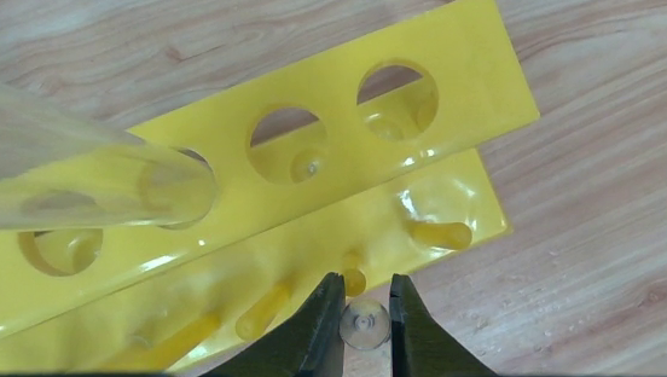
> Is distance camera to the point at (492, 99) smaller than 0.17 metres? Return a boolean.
true
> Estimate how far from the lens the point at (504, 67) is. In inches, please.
5.4 inches
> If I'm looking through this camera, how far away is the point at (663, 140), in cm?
22.3 centimetres
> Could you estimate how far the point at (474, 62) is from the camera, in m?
0.139 metres
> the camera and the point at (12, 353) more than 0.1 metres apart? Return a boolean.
true
